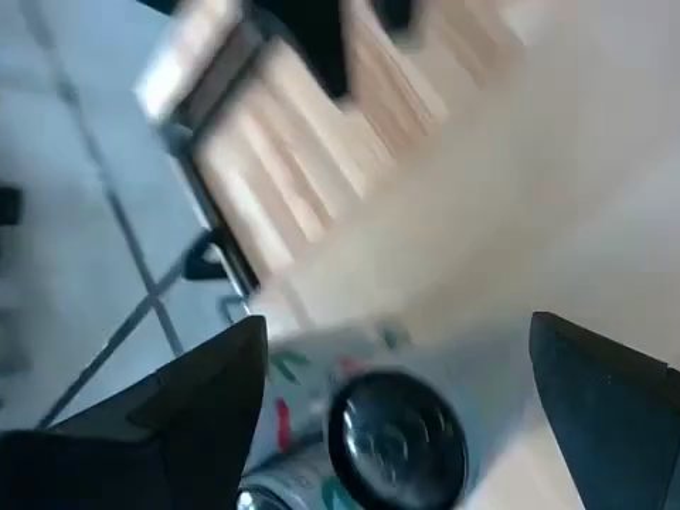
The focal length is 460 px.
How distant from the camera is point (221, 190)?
2.119 ft

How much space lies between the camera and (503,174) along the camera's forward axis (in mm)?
282

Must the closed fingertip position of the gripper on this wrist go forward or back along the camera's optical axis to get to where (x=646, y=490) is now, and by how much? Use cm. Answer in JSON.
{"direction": "back", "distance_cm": 4.2}

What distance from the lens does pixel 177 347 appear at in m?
2.098

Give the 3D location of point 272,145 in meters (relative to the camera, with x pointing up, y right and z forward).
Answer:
(0.140, -0.086, 0.591)

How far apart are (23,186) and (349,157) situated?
324.3 centimetres

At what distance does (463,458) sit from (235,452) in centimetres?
8.3

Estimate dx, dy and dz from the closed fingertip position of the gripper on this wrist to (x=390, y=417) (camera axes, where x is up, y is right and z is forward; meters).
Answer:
(-0.034, 0.003, 0.042)

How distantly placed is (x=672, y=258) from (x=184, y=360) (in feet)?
0.823

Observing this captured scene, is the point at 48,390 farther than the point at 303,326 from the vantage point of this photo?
Yes

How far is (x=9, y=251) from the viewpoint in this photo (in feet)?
10.310

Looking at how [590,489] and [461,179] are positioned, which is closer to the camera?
[590,489]

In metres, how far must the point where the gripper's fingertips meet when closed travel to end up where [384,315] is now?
0.224

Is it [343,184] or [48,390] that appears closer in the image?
[343,184]

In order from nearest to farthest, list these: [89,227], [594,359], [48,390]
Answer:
[594,359]
[89,227]
[48,390]

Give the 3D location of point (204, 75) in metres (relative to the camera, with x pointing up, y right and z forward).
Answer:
(0.250, -0.189, 0.647)

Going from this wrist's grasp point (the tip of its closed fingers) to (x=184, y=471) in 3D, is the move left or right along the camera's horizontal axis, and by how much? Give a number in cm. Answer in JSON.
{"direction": "left", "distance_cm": 3.6}

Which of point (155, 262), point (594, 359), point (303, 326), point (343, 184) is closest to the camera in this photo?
point (594, 359)

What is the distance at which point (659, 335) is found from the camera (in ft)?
0.767

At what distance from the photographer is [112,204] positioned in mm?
2419

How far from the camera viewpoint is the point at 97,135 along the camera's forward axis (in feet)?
8.228

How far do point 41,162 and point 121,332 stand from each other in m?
1.302

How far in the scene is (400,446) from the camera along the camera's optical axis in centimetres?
14.7

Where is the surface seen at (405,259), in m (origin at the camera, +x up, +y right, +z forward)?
(-0.004, 0.046, 0.321)

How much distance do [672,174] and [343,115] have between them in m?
0.360

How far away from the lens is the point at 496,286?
0.284 m

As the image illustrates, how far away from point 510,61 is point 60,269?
3.026 meters
